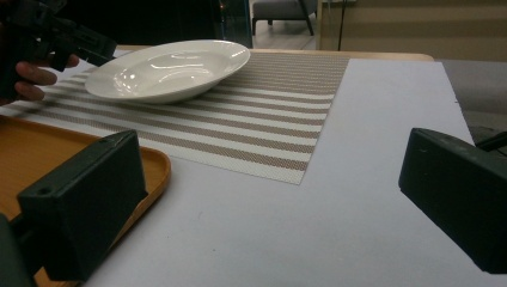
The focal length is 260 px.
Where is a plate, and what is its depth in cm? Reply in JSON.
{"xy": [170, 67], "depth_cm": 40.7}
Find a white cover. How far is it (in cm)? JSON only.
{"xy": [335, 220], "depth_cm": 16.4}
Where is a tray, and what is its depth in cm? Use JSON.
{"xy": [37, 157], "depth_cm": 24.9}
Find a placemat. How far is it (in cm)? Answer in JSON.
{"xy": [269, 114], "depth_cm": 28.3}
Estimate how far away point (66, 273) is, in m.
0.061
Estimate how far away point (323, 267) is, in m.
0.140
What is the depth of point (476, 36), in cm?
118.8
